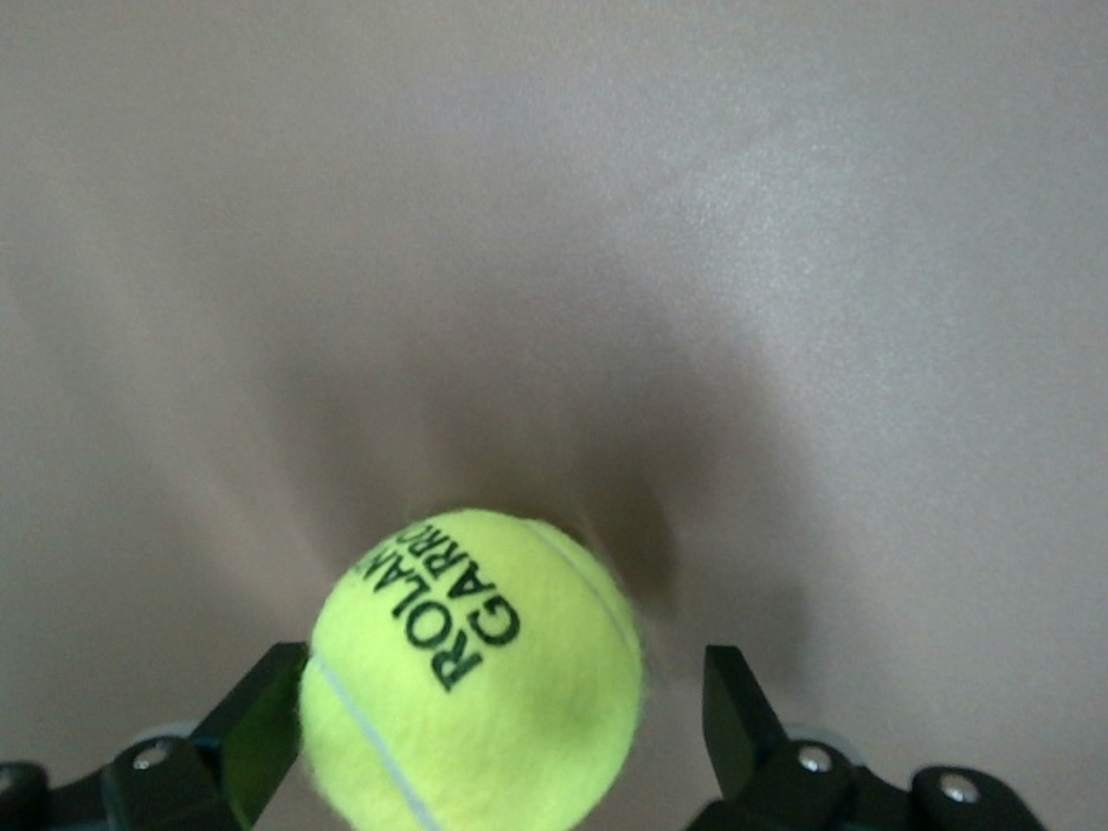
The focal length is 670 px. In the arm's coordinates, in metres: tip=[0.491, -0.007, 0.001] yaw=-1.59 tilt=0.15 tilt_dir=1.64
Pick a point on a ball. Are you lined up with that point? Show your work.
Ball: at (473, 674)
Spot straight below the gripper: (514, 662)
Offset right in the image ≈ 0.004 m
Offset up in the image ≈ 0.022 m
Image right, in the arm's axes = (cos(yaw), sin(yaw)) = (cos(-1.59), sin(-1.59)) = (-0.019, -1.000)
Image up, in the arm's axes = (-sin(yaw), cos(yaw)) = (1.000, -0.019)
Move = offset right × image right + offset up × image up = 0.004 × (-0.019, -1.000) + 0.022 × (1.000, -0.019) = (0.022, -0.004) m
Goal = tip + move = (0.491, -0.007) + (0.022, -0.004) = (0.513, -0.011) m
Length of the move = √(0.022² + (-0.004)²) = 0.022 m
Lined up (within 0.02 m)? 0.022 ≥ 0.02, so no
